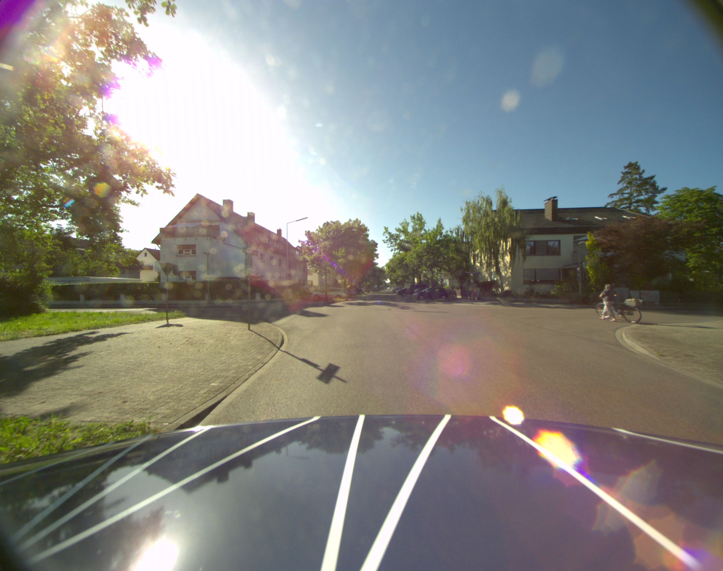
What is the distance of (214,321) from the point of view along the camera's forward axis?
41.3 feet

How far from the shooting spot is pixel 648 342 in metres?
7.23

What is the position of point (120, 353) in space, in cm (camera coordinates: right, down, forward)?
(-584, 158, 611)

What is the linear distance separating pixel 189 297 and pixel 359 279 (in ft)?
178

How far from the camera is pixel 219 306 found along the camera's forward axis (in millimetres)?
20960

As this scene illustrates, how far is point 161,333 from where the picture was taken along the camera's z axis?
884 cm

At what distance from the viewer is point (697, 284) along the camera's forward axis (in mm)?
17830

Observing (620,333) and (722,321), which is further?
(722,321)

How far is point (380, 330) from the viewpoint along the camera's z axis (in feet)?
31.7

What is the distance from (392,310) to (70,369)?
14134 millimetres

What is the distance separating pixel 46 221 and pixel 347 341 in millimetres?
12619

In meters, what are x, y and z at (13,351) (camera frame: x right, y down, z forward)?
(-8.58, 1.56, 6.23)

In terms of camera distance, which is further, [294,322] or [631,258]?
[631,258]

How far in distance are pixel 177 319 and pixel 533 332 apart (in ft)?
52.8

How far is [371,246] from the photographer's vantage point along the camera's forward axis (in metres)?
40.5

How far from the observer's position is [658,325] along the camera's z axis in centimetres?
1089

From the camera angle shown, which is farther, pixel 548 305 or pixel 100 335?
pixel 548 305

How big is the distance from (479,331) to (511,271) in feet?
61.5

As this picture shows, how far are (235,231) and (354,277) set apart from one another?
37.4 meters

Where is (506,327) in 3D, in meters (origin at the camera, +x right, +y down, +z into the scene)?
(5.85, 1.58, 10.31)

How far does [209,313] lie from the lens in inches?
641

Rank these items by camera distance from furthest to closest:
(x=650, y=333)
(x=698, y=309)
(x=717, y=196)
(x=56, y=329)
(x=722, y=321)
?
(x=717, y=196), (x=698, y=309), (x=722, y=321), (x=56, y=329), (x=650, y=333)

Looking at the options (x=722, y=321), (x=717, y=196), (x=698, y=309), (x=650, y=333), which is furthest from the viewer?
(x=717, y=196)
